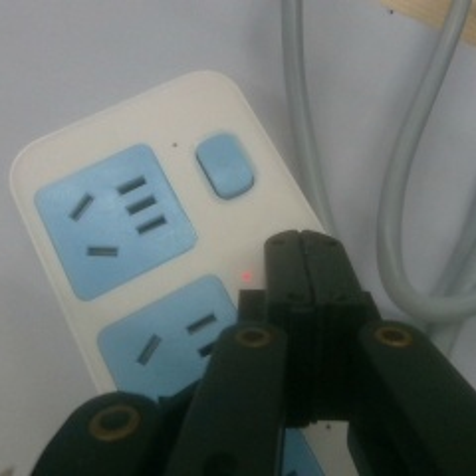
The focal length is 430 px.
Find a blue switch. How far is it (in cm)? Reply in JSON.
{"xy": [225, 167], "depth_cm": 11.7}
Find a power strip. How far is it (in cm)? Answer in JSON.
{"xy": [139, 258], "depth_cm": 11.4}
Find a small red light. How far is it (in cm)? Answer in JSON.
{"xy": [248, 274], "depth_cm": 11.2}
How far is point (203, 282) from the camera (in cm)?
11.2
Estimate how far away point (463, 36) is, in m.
0.200
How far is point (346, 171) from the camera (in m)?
0.158
